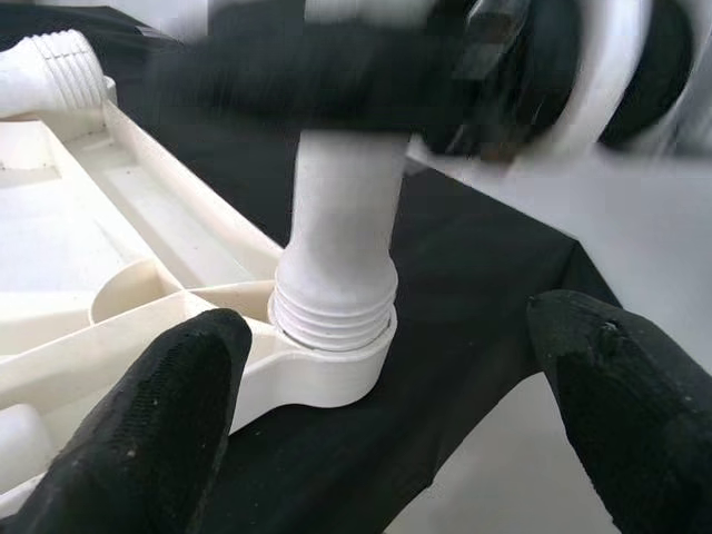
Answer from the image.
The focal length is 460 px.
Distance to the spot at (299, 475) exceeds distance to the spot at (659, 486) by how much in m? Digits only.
0.128

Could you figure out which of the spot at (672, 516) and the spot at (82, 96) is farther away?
spot at (82, 96)

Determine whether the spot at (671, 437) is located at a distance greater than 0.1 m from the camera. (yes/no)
no

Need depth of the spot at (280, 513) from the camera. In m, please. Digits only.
0.180

